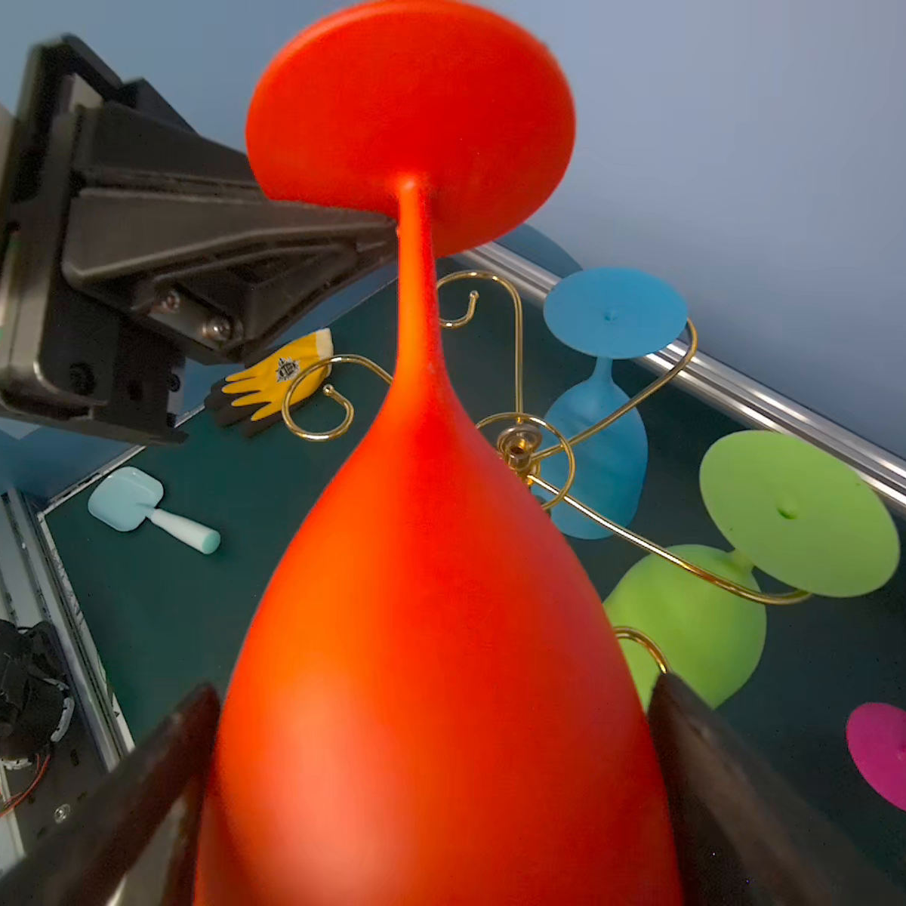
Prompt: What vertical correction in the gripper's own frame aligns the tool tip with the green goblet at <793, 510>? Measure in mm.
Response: Down by 44 mm

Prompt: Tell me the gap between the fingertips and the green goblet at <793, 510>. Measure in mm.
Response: Approximately 201 mm

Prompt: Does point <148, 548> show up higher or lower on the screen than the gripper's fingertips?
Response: Higher

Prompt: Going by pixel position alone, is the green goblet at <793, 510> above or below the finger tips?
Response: Above

